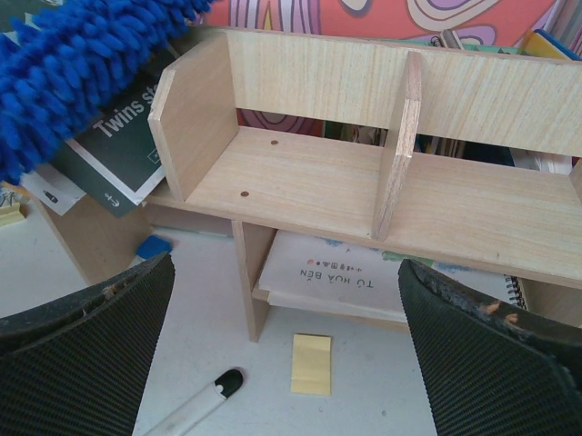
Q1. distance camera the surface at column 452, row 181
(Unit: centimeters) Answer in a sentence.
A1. It's roughly 36.3 centimeters from the lens.

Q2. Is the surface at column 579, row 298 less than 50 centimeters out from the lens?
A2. yep

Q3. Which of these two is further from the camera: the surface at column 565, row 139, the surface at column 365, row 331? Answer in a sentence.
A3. The surface at column 365, row 331 is the farther one.

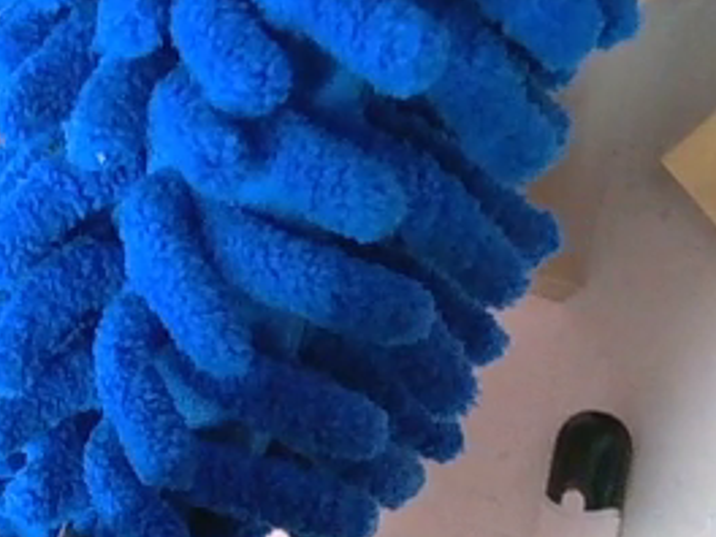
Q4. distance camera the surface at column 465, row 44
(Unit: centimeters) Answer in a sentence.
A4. It's roughly 11.4 centimeters from the lens.

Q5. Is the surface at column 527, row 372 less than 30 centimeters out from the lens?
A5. nope

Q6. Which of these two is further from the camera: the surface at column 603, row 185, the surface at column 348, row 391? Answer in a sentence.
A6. The surface at column 603, row 185 is the farther one.

